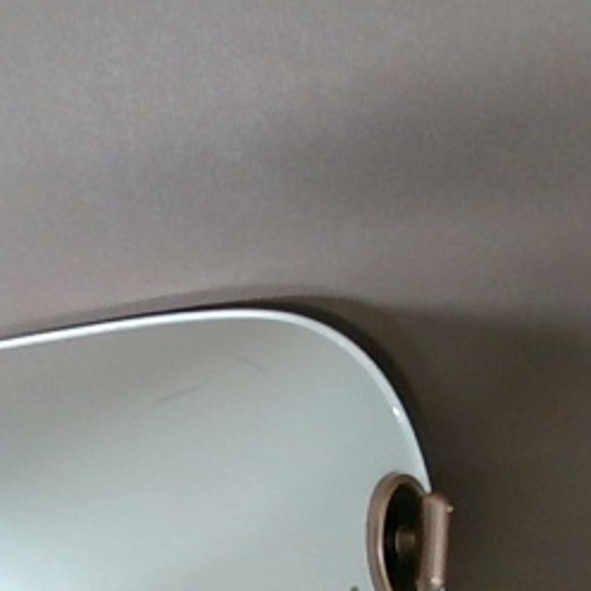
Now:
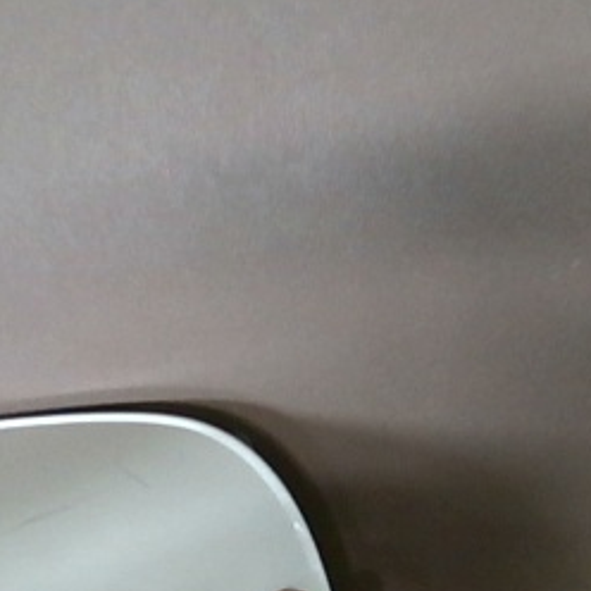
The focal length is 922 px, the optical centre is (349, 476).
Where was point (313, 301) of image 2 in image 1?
[404, 185]
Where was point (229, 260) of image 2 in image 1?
[314, 149]
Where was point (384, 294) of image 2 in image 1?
[480, 173]
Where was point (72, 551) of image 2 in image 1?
[204, 428]
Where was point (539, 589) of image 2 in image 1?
out of view
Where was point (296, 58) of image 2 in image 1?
out of view
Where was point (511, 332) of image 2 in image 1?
out of view
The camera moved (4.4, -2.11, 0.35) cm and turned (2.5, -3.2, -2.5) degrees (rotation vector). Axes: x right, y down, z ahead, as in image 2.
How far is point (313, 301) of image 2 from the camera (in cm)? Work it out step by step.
Same point in image 1: (404, 185)
Lens distortion: small
With the camera's turn undone = (404, 185) rotated by (-2.5, 3.2, 2.5) degrees = (467, 231)
Disparity in x = 467 - 313 = 154 px
Pixels from centre = 467 - 349 = 118 px
Depth = (focal length * move right - pixels from centre * move ahead) / disparity = (922 * 4.4 - 118 * 0.35) / 154 = (4056.8 - 41.3) / 154 = 4015.5 / 154 = 26.1 cm
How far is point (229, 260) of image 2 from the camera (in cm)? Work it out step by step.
Same point in image 1: (314, 149)
Lens distortion: small
With the camera's turn undone = (314, 149) rotated by (-2.5, 3.2, 2.5) degrees = (379, 194)
Disparity in x = 379 - 229 = 150 px
Pixels from centre = 379 - 349 = 30 px
Depth = (focal length * move right - pixels from centre * move ahead) / disparity = (922 * 4.4 - 30 * 0.35) / 150 = (4056.8 - 10.5) / 150 = 4046.3 / 150 = 27.0 cm
